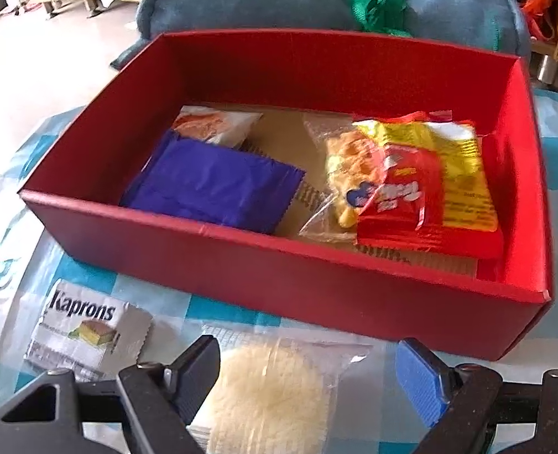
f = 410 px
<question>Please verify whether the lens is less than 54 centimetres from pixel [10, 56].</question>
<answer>No</answer>
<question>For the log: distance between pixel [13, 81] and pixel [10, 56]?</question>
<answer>318 millimetres</answer>
